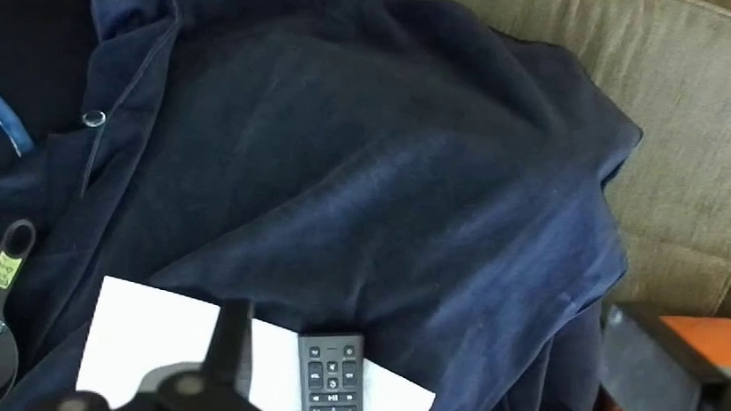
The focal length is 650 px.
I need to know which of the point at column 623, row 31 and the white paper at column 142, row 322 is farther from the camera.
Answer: The point at column 623, row 31
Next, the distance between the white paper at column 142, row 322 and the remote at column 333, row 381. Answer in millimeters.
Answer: 159 mm
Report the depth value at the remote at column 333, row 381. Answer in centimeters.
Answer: 49.4 cm
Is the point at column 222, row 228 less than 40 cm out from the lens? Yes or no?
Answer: No
